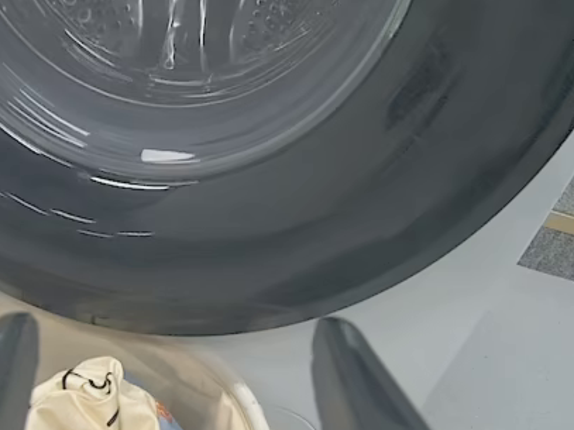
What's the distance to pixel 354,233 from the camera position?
~43.9cm.

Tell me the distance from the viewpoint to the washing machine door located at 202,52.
~46.3cm.

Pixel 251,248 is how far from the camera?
~45.1cm.

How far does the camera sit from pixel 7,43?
~44.6cm.

